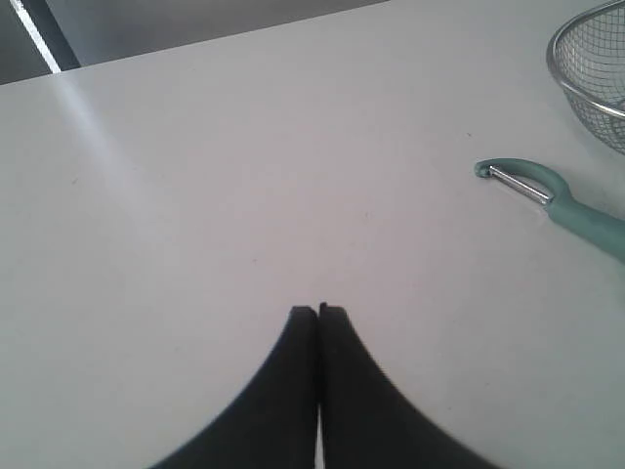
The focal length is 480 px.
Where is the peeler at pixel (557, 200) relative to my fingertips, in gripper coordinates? 160 mm to the right / 33 mm down / 201 mm forward
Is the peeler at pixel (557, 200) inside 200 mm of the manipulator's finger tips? no
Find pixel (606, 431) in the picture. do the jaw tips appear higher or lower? higher
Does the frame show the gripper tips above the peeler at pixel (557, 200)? no
